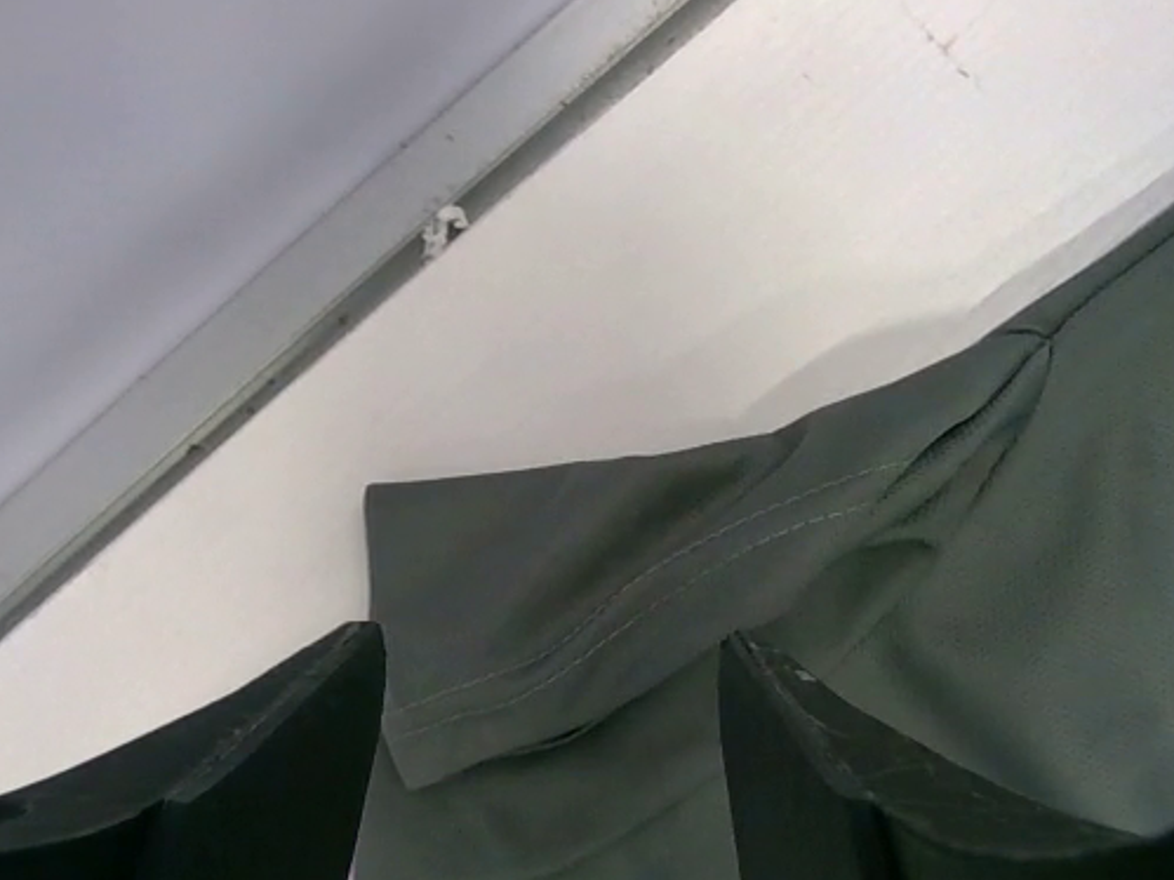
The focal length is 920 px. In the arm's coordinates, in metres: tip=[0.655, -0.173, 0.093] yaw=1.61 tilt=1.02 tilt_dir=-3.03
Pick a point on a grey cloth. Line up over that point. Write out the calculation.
Grey cloth: at (1050, 551)
Where the gripper would land: (581, 650)
Gap right in the picture ~ 0.098 m
Gap up in the picture ~ 0.021 m
Picture right, in the arm's axes = (cos(yaw), sin(yaw)) = (cos(1.61), sin(1.61)) = (-0.039, 0.999)
Picture up, in the arm's axes = (-sin(yaw), cos(yaw)) = (-0.999, -0.039)
Move = gap right * picture right + gap up * picture up = 0.098 * (-0.039, 0.999) + 0.021 * (-0.999, -0.039) = (-0.025, 0.097) m
Target = tip + move = (0.655, -0.173) + (-0.025, 0.097) = (0.630, -0.076) m
Length of the move = sqrt((-0.025)**2 + 0.097**2) = 0.100 m
Already lined up (within 0.02 m)? 0.100 >= 0.02, so no
